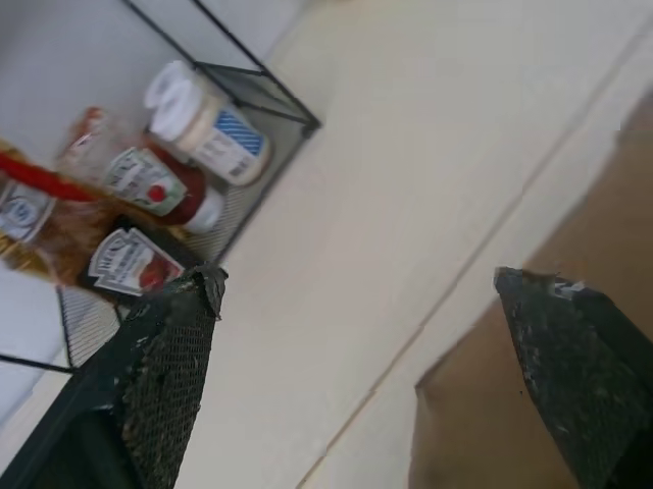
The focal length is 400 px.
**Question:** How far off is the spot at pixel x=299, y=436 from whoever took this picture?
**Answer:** around 24.4 cm

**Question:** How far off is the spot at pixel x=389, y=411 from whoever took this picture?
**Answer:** around 21.6 cm

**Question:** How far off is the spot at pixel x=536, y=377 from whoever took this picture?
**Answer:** around 8.3 cm

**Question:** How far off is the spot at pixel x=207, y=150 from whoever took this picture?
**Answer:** around 36.0 cm

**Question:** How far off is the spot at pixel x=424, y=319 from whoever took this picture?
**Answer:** around 22.2 cm

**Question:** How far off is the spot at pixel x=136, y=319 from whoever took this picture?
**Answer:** around 7.1 cm

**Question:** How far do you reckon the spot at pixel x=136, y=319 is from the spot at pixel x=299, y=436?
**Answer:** around 20.2 cm

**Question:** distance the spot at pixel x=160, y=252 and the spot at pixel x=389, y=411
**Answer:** around 23.9 cm

